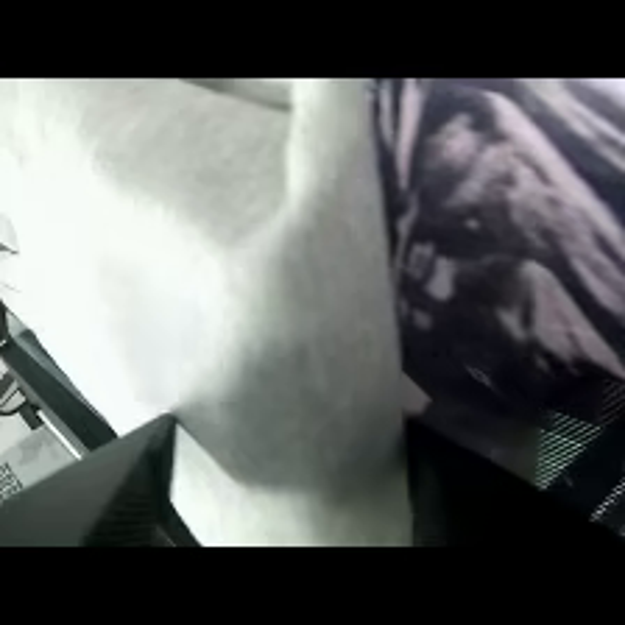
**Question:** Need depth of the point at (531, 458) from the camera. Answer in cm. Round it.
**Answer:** 17 centimetres

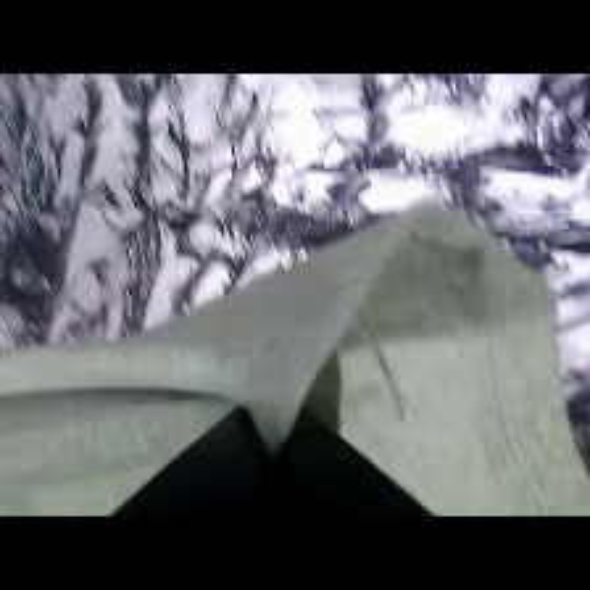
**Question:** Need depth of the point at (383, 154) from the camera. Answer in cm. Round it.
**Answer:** 25 centimetres

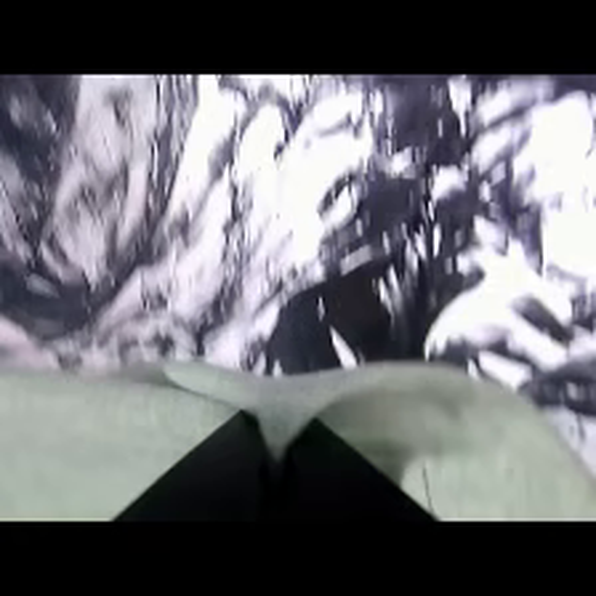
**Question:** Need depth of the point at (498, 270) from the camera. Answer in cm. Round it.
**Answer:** 24 centimetres

